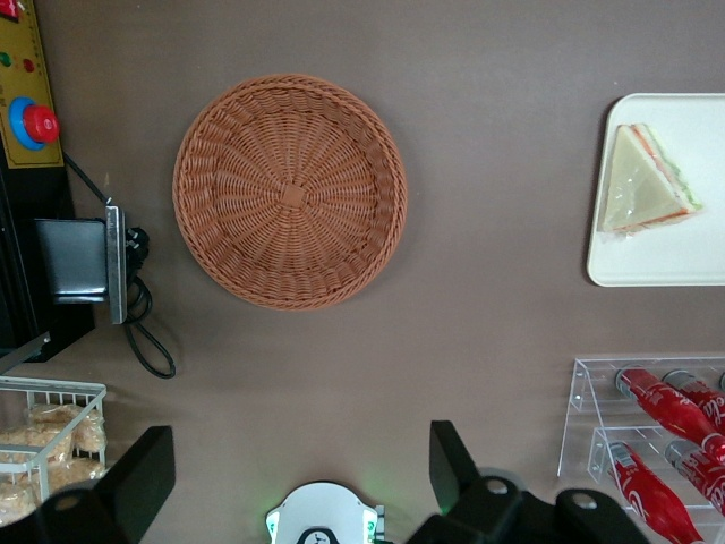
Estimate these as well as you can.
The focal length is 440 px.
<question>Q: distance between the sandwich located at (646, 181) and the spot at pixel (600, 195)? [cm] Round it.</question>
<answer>6cm</answer>
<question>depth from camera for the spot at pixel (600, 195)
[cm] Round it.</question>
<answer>61cm</answer>
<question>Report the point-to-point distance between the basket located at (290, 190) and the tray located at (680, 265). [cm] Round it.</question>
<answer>58cm</answer>
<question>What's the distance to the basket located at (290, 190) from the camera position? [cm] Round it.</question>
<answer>59cm</answer>
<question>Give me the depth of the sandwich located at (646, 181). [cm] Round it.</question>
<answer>56cm</answer>
